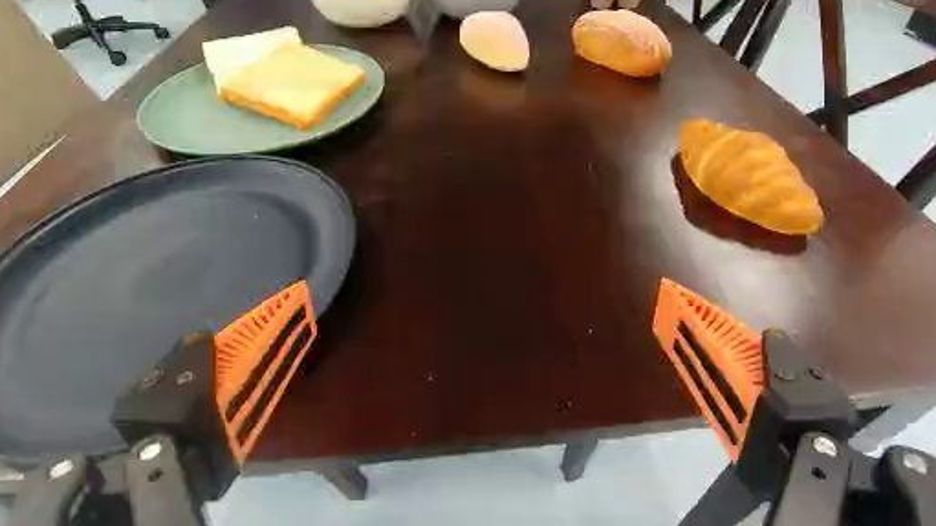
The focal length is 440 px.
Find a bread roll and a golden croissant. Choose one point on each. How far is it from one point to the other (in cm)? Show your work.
Bread roll: pixel (621, 41), depth ≈ 52.4 cm
Golden croissant: pixel (746, 180), depth ≈ 34.0 cm
Gap in the image plane ≈ 18.3 cm
Depth gap = 52.4 − 34.0 = 18.4 cm
Straight-line distance = √(gap in the image plane² + depth gap²) = √(18.3² + 18.4²) = 26.0 cm
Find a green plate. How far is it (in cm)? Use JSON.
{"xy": [176, 118], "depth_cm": 43.6}
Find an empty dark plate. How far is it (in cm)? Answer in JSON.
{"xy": [145, 281], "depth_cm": 29.3}
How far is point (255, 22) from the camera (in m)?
0.667
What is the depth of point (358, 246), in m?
0.324
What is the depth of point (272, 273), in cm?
29.5
